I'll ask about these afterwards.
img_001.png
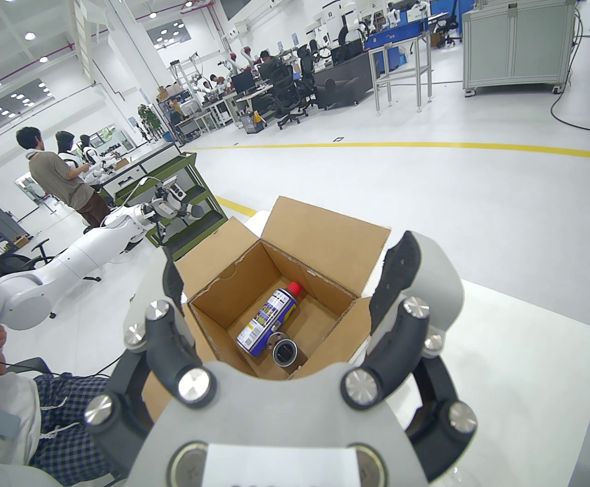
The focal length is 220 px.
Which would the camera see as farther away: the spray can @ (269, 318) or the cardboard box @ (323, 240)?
spray can
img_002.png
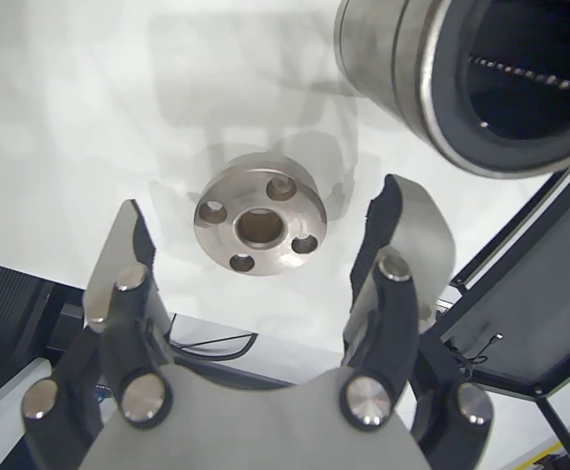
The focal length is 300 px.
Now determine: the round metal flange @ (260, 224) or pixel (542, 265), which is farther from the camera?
pixel (542, 265)
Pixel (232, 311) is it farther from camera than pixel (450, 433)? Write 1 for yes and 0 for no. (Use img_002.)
1
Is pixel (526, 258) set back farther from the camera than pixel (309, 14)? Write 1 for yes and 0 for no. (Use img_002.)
1
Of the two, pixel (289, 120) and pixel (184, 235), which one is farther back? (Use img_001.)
pixel (289, 120)
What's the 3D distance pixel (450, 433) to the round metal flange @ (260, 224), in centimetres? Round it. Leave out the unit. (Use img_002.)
9
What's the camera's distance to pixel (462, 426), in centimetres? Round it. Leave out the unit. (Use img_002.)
7
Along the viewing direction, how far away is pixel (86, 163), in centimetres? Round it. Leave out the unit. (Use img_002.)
13
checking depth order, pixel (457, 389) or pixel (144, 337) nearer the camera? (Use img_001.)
pixel (144, 337)
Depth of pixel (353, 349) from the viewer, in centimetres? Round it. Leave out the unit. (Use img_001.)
23
